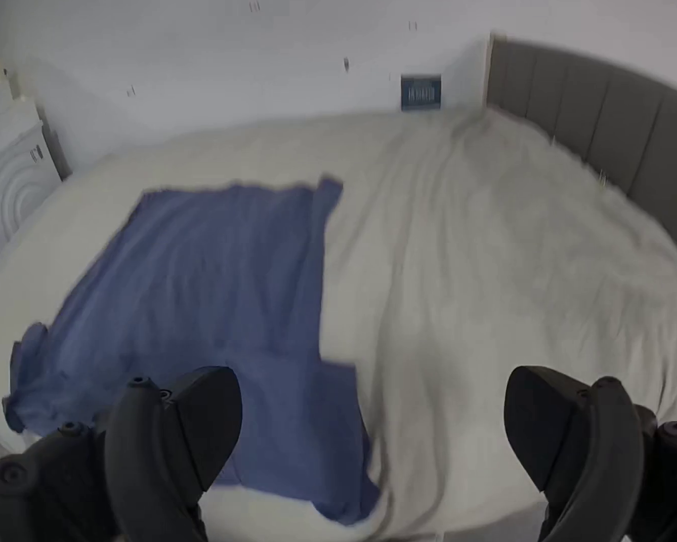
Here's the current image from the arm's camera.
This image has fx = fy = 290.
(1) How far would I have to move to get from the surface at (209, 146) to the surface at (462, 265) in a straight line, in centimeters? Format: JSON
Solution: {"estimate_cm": 86.8}
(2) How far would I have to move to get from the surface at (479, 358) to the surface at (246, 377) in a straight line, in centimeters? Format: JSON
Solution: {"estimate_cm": 26.1}
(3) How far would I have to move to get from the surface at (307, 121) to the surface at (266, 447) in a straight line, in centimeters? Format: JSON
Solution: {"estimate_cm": 97.4}
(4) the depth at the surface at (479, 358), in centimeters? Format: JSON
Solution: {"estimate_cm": 28.6}
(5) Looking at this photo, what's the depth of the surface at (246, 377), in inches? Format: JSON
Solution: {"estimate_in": 12.0}
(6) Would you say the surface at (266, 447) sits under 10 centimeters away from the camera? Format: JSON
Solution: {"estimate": false}
